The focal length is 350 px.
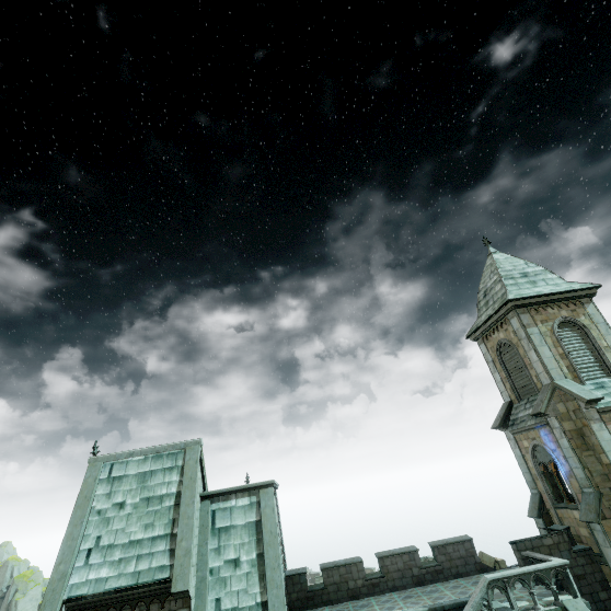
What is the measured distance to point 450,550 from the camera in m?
20.4

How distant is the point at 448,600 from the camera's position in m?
16.9

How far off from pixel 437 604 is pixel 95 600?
14.3 metres

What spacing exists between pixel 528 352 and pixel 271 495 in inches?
641

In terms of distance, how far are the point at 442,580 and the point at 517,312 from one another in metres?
15.4

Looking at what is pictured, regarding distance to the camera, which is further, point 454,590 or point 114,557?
point 454,590

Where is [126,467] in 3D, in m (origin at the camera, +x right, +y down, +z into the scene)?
(-8.87, 7.93, 16.94)

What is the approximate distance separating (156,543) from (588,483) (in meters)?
19.7

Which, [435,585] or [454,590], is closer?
[454,590]

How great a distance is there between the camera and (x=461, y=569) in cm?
2004

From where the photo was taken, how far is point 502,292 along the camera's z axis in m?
23.1

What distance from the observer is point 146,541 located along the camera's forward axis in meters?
14.5

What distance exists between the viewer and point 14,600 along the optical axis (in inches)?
2221

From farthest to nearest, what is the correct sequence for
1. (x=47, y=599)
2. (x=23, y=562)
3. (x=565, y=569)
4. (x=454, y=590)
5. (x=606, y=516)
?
(x=23, y=562) → (x=454, y=590) → (x=606, y=516) → (x=565, y=569) → (x=47, y=599)

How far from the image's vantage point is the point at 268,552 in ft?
49.8

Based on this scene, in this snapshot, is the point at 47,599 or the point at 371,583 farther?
the point at 371,583

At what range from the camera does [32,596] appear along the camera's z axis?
57634 mm

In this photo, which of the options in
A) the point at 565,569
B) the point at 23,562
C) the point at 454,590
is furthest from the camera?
the point at 23,562

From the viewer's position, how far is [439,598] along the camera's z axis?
17.4 metres

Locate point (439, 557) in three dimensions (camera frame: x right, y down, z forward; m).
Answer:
(7.36, 14.04, 20.27)

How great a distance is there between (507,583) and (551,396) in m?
9.00

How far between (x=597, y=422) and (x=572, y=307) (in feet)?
22.9

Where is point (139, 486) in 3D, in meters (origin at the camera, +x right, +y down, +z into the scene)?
(-7.86, 8.50, 16.24)
